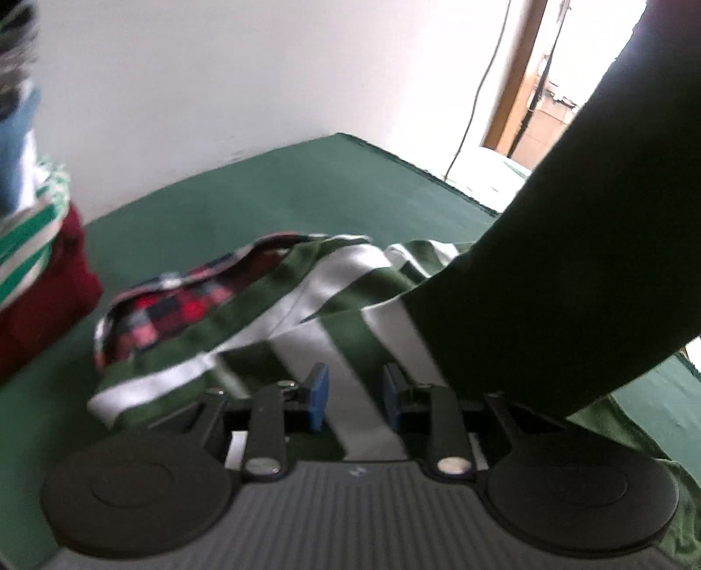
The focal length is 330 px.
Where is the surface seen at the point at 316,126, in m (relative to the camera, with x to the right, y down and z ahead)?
(-0.071, -0.265, 0.474)

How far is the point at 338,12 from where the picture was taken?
13.61 inches

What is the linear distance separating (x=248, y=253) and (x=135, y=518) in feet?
0.684

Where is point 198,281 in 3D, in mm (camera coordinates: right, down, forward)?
(-114, -8, 210)

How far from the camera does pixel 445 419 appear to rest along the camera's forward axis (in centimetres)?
8.0

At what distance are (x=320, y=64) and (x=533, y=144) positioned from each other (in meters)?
2.108

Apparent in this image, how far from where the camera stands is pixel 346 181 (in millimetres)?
388

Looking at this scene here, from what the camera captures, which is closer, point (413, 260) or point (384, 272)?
point (384, 272)

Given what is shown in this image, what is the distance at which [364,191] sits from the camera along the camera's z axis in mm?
379

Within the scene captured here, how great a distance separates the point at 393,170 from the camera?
1.439ft

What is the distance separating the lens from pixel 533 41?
0.848 meters

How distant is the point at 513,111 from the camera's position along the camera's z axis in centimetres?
109.2

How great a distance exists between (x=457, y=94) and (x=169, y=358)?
924 mm

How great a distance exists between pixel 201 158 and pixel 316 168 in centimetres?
15.0

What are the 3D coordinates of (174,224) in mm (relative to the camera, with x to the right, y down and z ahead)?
(-179, -65, 273)

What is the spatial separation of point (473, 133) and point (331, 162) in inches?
33.65

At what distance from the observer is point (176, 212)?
286mm

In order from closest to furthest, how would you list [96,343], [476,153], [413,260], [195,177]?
[96,343] < [413,260] < [195,177] < [476,153]

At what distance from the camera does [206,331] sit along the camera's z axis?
0.613 feet

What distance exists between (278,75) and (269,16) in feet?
0.290

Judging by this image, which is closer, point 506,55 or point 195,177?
point 195,177

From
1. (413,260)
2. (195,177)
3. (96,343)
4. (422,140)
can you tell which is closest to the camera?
(96,343)
